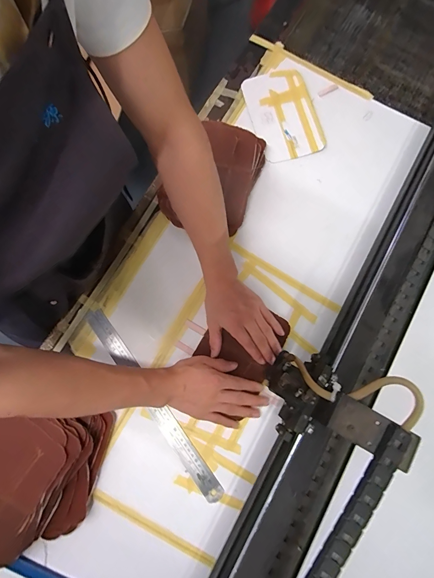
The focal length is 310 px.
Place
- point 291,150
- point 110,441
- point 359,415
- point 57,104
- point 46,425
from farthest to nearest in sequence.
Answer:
1. point 291,150
2. point 110,441
3. point 46,425
4. point 359,415
5. point 57,104

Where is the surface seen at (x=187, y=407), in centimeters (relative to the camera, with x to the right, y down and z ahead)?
(-4.8, 18.9, 48.8)

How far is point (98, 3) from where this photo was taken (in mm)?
238

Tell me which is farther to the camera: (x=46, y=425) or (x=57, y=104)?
(x=46, y=425)

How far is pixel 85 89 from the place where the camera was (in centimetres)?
26.2

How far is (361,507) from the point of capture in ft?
0.97

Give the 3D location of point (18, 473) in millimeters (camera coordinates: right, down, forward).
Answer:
(-282, 261, 435)

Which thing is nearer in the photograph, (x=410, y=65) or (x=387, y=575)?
(x=387, y=575)

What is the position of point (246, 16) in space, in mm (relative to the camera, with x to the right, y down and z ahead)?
(143, -1299, 1459)

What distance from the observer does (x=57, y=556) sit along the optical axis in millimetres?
470

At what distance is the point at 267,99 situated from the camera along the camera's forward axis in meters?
0.63

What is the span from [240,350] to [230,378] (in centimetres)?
6.3

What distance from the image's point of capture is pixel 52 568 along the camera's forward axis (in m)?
0.47

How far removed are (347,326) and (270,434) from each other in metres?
0.23

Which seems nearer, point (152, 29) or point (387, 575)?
point (152, 29)

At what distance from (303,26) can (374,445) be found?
798 mm

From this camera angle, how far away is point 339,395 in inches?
12.97

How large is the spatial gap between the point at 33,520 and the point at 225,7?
1.95 m

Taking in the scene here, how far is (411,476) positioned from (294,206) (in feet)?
1.90

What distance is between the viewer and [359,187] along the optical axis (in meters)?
0.60

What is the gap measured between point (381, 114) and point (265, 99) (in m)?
0.24

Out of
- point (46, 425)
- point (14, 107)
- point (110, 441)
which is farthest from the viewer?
point (110, 441)

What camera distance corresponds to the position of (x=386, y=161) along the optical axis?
60.4 centimetres
